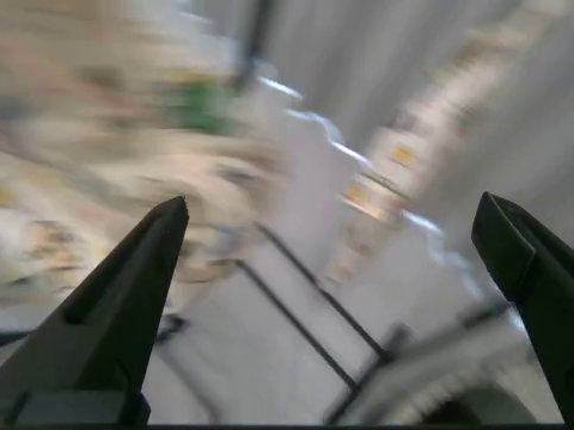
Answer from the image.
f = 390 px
Prompt: Let me check the distance from the surface at <500, 59> to the surface at <238, 387>. I need it in mm.
Response: 922

Prompt: Hey, which is nearer the camera, the surface at <238, 387> or the surface at <464, 253>?
Response: surface at <238, 387>

Prompt: depth of the surface at <250, 410>
I need it in mm.
Response: 981

Prompt: What's the depth to the surface at <500, 59> in mm?
Response: 501

Prompt: what depth is the surface at <353, 130> at
I need it in mm.
Response: 1484

Prompt: i need the depth for the surface at <554, 73>
I need it in mm.
Response: 917

Prompt: i need the depth for the surface at <199, 331>
I need it in mm.
Response: 1045

